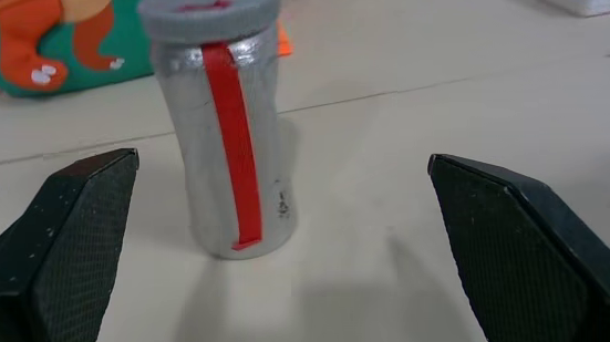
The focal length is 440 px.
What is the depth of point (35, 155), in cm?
27.8
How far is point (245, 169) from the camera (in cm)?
16.2
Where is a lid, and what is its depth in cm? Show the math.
Pixel: (207, 9)
Edge pixels: (140, 17), (280, 0)
Apparent size = √((280 − 140)² + (17 − 0)²) = 141 px
Real size ≈ 4.6 cm
Distance = focal length × real size ÷ apparent size = 440 × 4.6 ÷ 141 = 14.4 cm
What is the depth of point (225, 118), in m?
0.150
